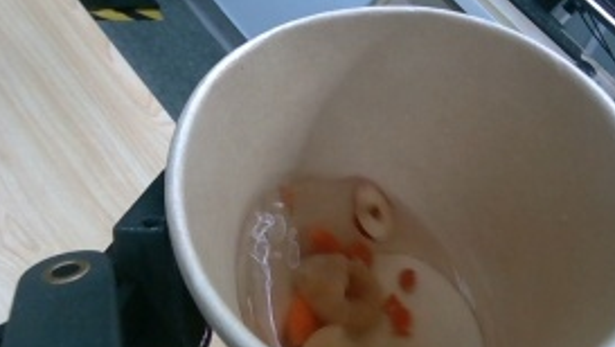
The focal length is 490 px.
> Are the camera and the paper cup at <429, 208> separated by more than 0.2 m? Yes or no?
No
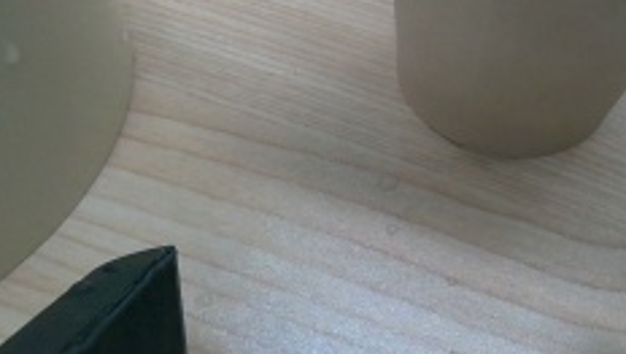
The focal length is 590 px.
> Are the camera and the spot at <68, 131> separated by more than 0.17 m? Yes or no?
No
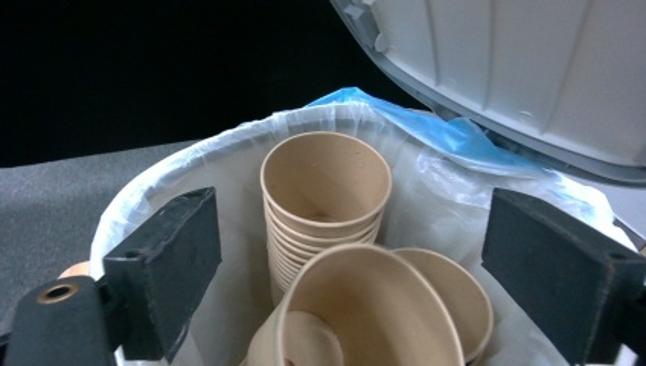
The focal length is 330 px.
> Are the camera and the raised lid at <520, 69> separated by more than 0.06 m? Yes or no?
Yes
